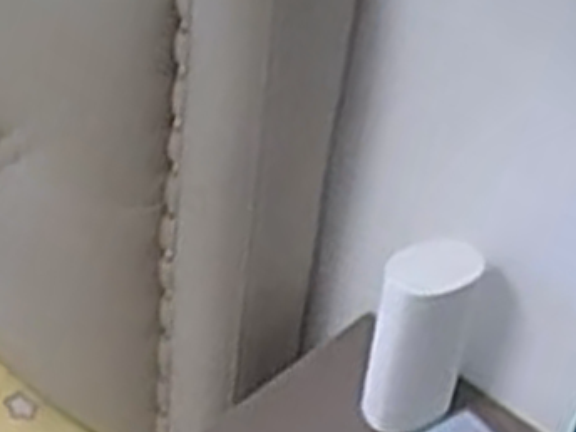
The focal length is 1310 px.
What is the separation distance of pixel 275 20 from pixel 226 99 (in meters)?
0.076

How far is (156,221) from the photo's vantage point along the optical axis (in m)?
0.971

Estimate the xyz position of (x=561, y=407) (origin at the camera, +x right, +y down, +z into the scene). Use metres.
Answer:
(0.183, 0.129, 0.897)

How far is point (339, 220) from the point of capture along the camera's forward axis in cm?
97.0

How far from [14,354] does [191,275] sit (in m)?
0.291

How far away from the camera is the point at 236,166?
87.5 centimetres

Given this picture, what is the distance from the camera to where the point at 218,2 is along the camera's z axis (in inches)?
31.93

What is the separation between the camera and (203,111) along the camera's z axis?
0.871 metres

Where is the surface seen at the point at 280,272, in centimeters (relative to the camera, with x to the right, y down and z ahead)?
(-0.6, 4.1, 97.0)

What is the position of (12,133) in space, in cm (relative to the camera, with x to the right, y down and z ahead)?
(-20.4, -6.2, 96.6)

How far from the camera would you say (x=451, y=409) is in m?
0.922

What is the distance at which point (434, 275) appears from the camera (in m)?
0.832

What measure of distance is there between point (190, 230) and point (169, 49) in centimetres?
14.8

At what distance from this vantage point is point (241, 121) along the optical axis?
849 millimetres

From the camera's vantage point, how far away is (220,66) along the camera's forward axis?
839 millimetres

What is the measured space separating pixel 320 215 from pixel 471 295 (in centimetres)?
16.7

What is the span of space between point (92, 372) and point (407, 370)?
0.394 metres
